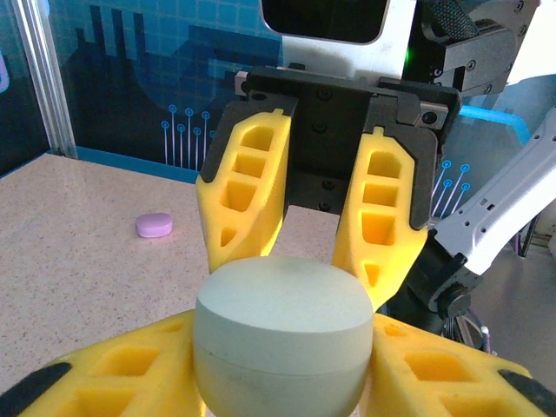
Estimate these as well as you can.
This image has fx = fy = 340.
**Pick the nearer of point <32, 313> and point <221, 258>.**
Point <221, 258>.

**Pick the farther one: point <115, 219> or point <336, 155>.**
Point <115, 219>.

**How far is point <475, 36> from me, looking through this camera?**
19.0 cm.

**Say how far point <115, 219> is from point <32, 313>.**
20.5 cm.

**Estimate the distance from the camera to point <502, 130>.**
61.7 cm.

